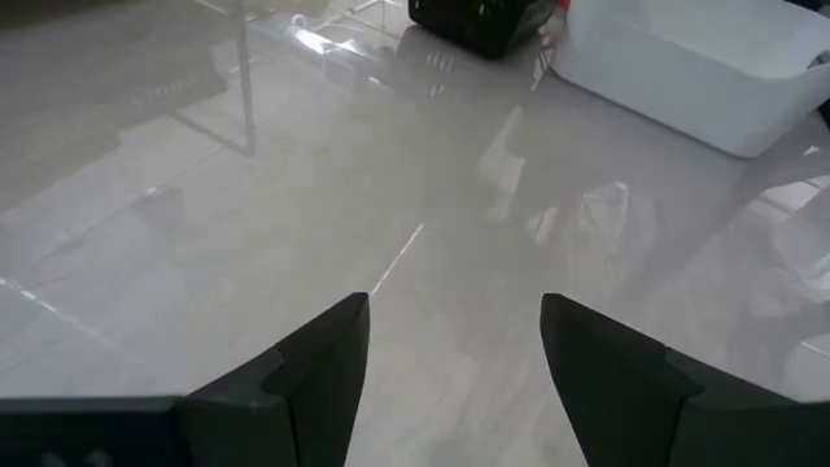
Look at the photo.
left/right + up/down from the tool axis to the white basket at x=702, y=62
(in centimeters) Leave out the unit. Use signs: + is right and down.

18.5, -7.1

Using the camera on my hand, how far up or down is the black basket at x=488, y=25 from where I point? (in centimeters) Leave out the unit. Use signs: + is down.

-9.9

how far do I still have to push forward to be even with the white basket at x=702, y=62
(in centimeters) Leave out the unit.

21.6

